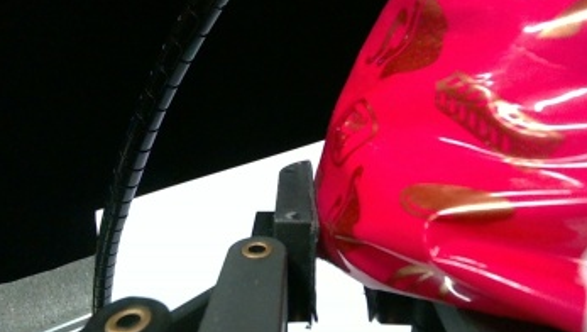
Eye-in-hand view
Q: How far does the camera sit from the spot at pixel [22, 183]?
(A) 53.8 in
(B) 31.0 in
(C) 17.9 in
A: B
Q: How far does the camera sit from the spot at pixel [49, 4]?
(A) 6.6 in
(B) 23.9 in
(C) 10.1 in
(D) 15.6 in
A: B
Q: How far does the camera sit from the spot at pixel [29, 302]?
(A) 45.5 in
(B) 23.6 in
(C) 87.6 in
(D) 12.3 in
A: A
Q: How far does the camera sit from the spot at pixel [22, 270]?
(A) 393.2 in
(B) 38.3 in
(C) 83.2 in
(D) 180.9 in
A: B
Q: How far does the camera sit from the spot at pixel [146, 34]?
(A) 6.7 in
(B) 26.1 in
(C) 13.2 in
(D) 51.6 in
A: B
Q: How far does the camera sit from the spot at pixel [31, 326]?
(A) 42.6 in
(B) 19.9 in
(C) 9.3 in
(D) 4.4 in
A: A
